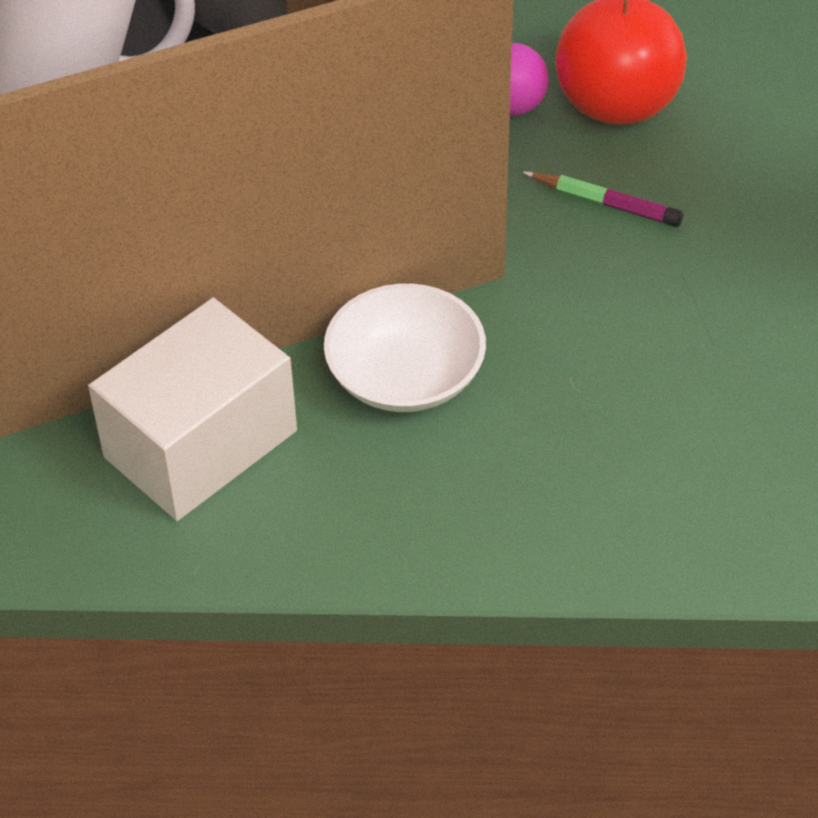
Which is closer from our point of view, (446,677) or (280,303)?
(280,303)

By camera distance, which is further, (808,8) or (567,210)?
(808,8)

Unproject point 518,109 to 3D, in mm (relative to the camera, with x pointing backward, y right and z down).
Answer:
(-1192, 65, -178)

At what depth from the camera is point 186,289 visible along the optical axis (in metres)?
1.035

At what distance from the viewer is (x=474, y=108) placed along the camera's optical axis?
1.020 m

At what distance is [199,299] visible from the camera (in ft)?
3.426

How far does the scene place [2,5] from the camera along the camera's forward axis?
995 mm

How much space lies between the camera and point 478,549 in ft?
3.320

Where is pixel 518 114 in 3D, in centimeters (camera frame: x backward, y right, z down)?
(-120.1, 6.5, -17.6)

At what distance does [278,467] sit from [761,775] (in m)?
0.983

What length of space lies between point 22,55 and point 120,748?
1.049 metres

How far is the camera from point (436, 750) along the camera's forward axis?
191.1 cm

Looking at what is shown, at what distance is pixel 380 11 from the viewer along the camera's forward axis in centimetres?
94.8

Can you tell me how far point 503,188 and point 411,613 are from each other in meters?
0.239

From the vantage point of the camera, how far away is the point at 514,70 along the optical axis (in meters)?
1.180

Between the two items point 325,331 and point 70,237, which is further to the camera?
point 325,331

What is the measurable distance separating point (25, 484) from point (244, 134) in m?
0.221
